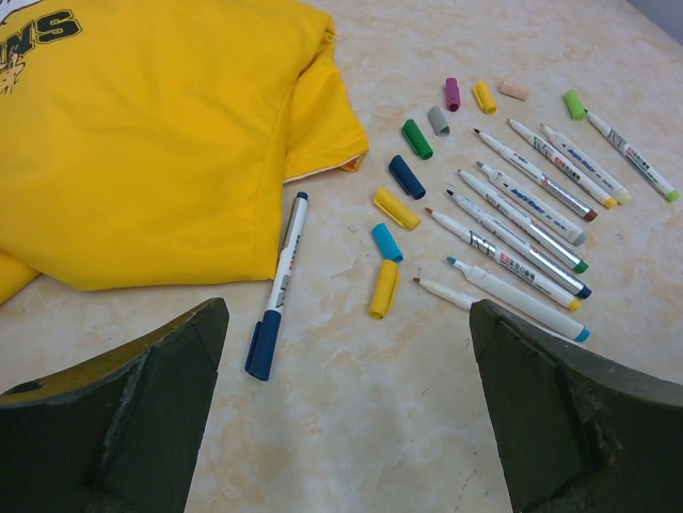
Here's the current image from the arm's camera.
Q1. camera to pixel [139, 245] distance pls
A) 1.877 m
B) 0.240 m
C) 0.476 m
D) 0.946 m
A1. B)

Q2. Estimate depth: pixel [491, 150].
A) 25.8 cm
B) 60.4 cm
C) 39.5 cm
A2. C)

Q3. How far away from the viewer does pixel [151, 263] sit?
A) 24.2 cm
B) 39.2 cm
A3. A)

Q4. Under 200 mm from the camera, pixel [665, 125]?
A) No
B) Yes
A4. A)

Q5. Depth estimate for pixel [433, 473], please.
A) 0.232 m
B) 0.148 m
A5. A)

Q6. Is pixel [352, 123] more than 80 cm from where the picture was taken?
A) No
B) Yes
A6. A)

